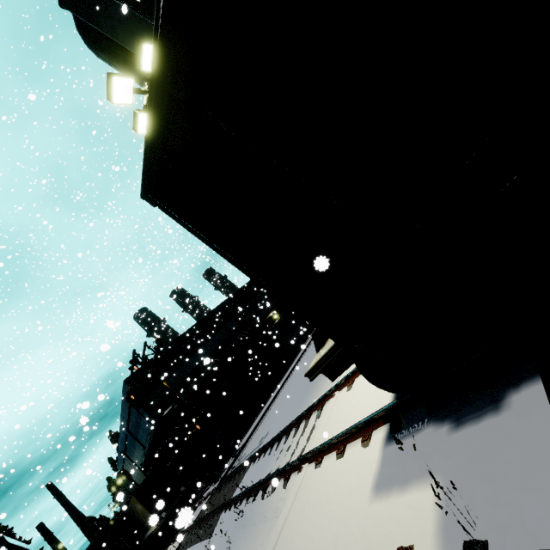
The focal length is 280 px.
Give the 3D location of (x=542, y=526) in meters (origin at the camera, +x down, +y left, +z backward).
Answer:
(1.58, -1.68, -1.72)

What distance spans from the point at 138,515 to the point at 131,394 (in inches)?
440

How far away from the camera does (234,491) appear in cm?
1230

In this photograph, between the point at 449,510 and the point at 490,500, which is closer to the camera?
the point at 490,500

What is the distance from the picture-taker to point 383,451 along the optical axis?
148 inches

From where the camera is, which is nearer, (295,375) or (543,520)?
(543,520)

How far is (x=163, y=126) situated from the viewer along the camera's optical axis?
327 cm

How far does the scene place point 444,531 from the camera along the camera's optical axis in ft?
7.41

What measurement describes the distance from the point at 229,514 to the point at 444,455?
10.8m

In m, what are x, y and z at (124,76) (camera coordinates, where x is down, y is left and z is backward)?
(-5.46, 4.14, -7.54)

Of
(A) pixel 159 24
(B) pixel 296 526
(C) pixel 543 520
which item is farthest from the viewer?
(B) pixel 296 526

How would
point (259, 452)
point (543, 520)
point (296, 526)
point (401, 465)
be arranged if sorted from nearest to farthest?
point (543, 520)
point (401, 465)
point (296, 526)
point (259, 452)

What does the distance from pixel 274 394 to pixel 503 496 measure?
2364 cm

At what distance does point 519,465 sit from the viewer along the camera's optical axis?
2.08 m

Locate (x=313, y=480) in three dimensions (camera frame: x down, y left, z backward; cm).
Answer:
(390, -72, -521)

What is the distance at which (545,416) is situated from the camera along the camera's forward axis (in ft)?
7.06

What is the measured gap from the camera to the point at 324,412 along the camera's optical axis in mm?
7684

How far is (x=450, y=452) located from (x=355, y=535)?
1.55 m

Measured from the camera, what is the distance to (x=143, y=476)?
36781 mm

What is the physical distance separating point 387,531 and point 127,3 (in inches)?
542

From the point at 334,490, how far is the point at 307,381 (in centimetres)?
1141

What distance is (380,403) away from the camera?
484 cm

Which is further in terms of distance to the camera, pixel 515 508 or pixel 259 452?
pixel 259 452
